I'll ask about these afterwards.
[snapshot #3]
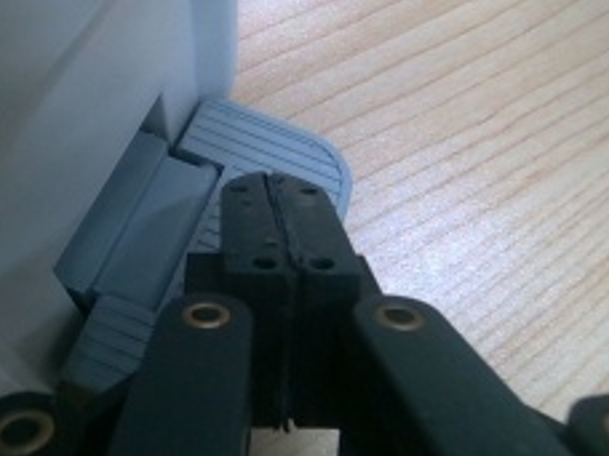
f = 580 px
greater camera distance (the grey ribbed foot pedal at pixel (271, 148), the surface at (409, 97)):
The surface at (409, 97)
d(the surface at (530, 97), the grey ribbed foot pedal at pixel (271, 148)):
72 mm
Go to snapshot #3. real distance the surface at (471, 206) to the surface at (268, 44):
70 mm
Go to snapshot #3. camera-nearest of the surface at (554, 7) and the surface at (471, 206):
The surface at (471, 206)
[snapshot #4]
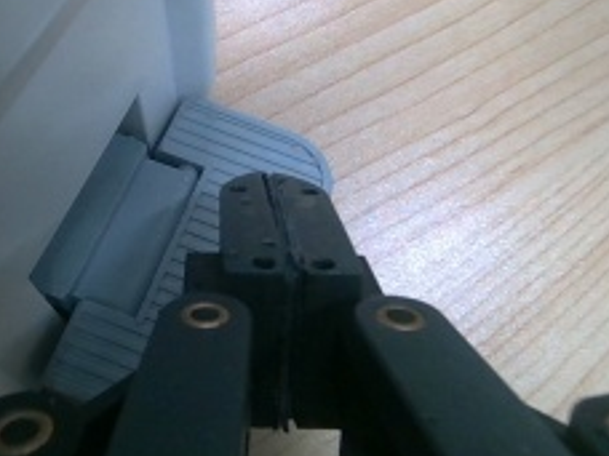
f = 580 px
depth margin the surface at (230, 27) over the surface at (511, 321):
34 mm
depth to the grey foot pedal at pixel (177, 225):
120 mm
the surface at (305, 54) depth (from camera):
159 mm
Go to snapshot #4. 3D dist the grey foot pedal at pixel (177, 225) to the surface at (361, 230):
42 mm
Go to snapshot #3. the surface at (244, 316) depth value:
70 mm
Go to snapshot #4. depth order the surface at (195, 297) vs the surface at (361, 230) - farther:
The surface at (361, 230)
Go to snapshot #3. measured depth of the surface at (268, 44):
162 mm
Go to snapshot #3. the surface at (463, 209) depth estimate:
141 mm
